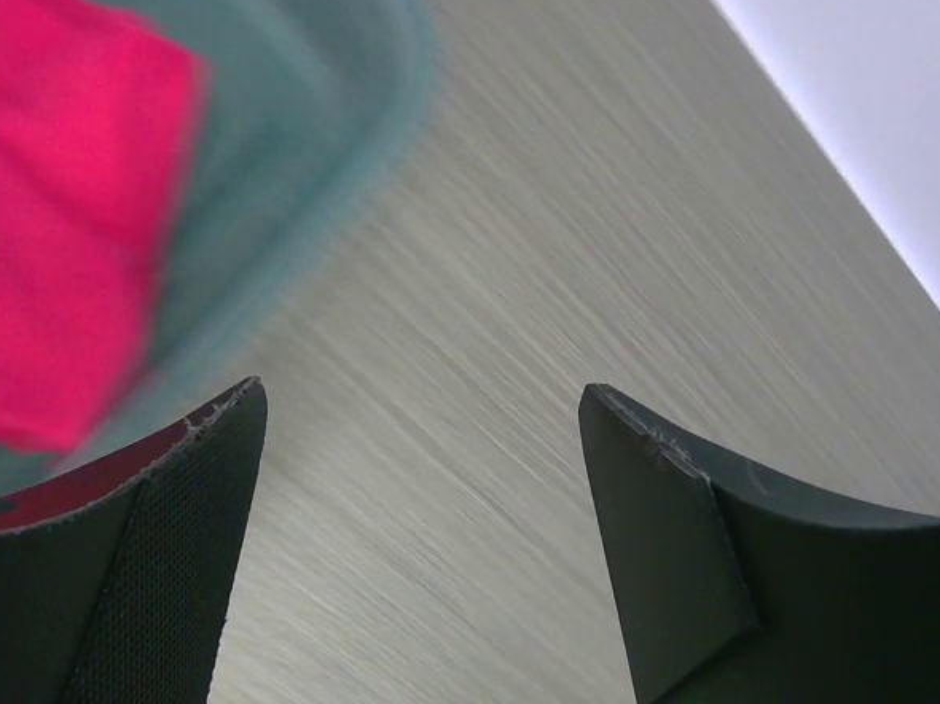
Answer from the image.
Give me the side offset to the red cloth at (x=64, y=105), measured from the fingertips. Tell me briefly. Answer: My estimate is 0.157 meters to the left.
0.4 meters forward along the gripper axis — would that still leave it short of the red cloth at (x=64, y=105)? (Y/N) Answer: N
